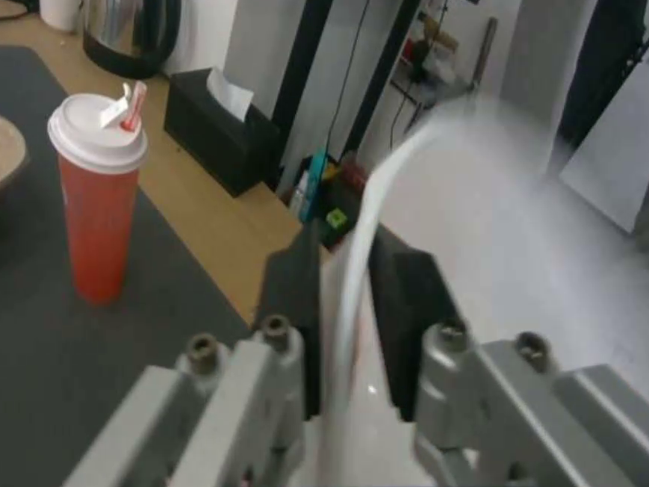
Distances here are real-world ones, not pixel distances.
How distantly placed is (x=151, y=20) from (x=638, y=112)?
2326mm

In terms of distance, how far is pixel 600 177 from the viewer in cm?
211.5

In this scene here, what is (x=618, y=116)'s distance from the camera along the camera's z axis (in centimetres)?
197.8

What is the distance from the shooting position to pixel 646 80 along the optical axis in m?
1.87

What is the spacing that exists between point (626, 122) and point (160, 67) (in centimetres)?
229.9

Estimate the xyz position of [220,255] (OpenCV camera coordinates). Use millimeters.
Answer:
(-179, 16, 616)

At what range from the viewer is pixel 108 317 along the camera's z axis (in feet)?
1.51

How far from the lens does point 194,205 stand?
66.0cm

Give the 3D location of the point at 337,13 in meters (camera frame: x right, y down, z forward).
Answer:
(0.035, -0.465, 0.982)

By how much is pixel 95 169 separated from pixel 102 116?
0.163ft

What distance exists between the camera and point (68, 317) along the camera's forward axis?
1.432ft

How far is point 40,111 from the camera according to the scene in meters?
0.62

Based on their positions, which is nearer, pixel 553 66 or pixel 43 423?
pixel 43 423

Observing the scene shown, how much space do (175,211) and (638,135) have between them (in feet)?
7.79

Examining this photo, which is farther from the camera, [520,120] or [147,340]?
[520,120]

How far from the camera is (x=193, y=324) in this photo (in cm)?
51.0

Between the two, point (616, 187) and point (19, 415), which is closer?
point (19, 415)

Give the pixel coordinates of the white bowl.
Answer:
(477, 208)
